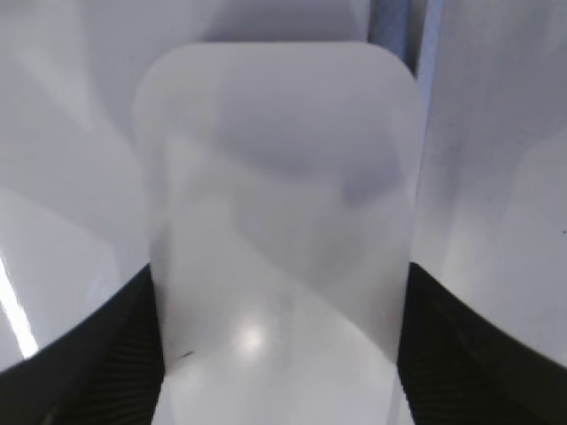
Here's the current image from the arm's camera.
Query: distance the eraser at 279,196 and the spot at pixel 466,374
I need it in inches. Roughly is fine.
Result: 2 inches
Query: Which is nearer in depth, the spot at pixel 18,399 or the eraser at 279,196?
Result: the spot at pixel 18,399
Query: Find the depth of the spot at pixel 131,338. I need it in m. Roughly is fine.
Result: 0.09 meters
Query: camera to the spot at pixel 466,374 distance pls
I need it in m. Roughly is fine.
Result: 0.07 meters
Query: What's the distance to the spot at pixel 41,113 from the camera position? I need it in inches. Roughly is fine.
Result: 5 inches
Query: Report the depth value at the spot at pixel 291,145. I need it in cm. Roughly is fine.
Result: 9 centimeters
